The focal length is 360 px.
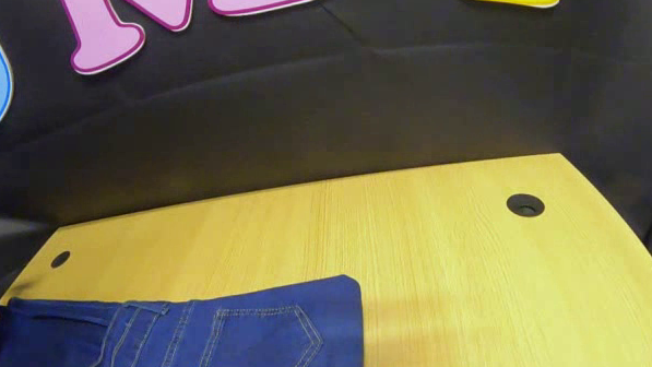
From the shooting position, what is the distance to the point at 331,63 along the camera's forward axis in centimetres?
42.6

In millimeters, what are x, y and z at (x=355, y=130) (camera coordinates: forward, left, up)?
(496, -43, 87)

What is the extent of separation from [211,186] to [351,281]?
0.330 metres

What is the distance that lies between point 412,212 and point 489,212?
0.105m

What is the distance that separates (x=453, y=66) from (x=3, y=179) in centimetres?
82.1

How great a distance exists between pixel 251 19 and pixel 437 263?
38.8 cm

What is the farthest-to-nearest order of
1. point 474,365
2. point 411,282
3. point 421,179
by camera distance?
point 421,179 → point 411,282 → point 474,365

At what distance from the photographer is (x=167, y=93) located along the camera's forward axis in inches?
17.24

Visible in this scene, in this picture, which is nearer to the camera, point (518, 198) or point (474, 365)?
point (474, 365)

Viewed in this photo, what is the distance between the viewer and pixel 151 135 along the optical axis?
1.593ft

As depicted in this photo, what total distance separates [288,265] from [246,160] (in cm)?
21.1

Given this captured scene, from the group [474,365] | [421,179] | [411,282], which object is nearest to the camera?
[474,365]

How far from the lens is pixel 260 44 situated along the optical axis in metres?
0.404

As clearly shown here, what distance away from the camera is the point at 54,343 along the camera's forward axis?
0.327 metres

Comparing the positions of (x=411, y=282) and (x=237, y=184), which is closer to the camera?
(x=411, y=282)

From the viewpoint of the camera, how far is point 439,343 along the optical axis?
27.2cm

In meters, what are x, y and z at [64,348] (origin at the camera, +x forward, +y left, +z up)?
(0.316, 0.342, -0.236)

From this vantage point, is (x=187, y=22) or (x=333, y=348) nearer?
(x=333, y=348)

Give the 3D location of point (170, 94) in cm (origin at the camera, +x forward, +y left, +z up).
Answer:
(44.0, 20.8, 14.8)

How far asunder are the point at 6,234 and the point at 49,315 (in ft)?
1.395

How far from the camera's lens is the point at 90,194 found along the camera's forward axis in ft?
1.812

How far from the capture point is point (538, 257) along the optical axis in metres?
0.337

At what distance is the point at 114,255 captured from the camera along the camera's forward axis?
52.0 centimetres
